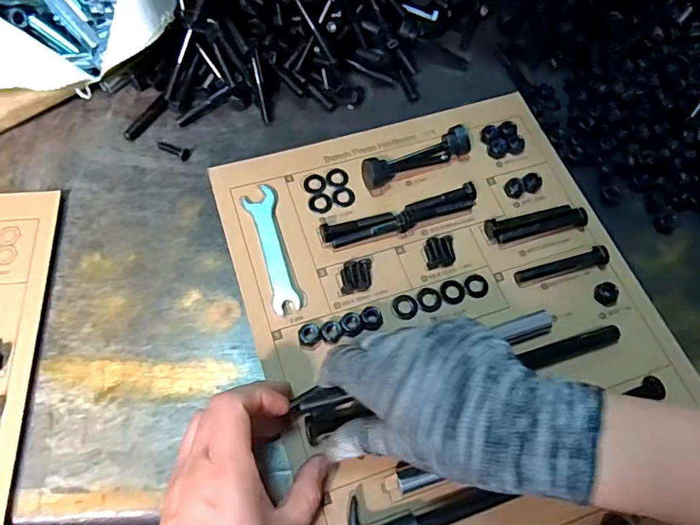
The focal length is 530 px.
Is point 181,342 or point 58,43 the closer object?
point 181,342

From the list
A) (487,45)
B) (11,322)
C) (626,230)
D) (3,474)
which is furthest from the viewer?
(487,45)

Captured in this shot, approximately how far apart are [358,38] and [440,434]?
1.226 ft

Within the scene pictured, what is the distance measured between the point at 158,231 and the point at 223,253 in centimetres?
5.9

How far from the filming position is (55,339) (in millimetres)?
390

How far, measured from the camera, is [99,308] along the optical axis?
0.403 metres

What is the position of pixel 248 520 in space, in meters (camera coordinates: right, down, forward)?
(-0.052, 0.133, 0.274)

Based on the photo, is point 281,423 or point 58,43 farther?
point 58,43

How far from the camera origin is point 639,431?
10.01 inches

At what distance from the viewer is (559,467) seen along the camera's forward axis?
0.251m

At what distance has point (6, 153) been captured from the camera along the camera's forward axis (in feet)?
1.496

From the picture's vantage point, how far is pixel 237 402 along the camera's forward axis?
0.304 metres

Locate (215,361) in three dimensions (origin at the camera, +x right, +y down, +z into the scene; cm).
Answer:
(-9.9, 7.3, 38.9)

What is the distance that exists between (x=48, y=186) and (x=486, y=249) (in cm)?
36.7

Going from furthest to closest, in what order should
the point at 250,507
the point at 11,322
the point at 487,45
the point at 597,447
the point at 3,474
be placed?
the point at 487,45 → the point at 11,322 → the point at 3,474 → the point at 250,507 → the point at 597,447

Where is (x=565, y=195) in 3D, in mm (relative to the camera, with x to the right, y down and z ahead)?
(184, -57, 452)

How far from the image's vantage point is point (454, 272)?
42.0cm

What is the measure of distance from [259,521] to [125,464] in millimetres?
128

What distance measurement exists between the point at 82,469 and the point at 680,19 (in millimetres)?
594

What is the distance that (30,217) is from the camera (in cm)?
42.2

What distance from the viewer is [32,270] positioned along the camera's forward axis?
1.339ft

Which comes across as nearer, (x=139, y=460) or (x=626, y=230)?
(x=139, y=460)

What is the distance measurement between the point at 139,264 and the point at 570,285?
0.342m
